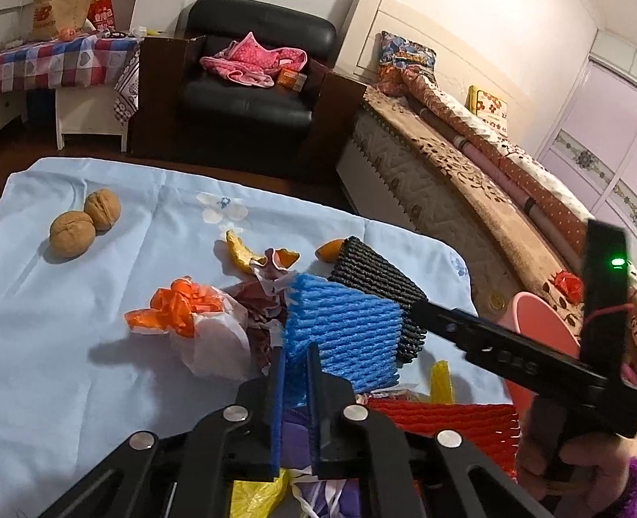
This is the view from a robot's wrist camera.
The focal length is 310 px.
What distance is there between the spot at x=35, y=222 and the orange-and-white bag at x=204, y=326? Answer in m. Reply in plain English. It comes to 0.199m.
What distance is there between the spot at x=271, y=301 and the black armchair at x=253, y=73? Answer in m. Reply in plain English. It comes to 1.286m.
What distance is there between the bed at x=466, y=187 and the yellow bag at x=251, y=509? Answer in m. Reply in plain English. It comes to 0.783m.
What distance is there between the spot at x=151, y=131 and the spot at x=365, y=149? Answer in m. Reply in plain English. It comes to 0.874m.
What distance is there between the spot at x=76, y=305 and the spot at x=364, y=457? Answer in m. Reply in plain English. It comes to 0.198m.
